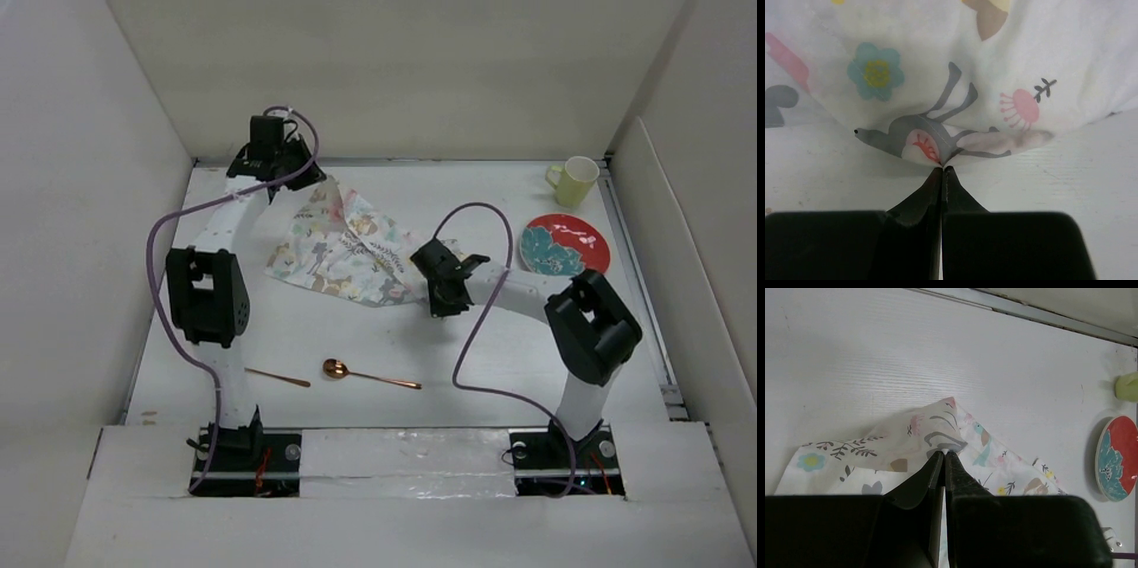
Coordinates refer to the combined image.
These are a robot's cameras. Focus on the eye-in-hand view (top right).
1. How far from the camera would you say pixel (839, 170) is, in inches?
about 5.8 inches
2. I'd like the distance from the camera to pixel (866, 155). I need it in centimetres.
about 14.5 centimetres
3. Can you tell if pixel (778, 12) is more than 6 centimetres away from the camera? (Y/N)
Y
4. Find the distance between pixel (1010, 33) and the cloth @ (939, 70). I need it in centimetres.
about 4.1 centimetres
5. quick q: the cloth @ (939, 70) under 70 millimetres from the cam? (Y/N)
N
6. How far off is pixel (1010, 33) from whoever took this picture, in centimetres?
about 11.8 centimetres
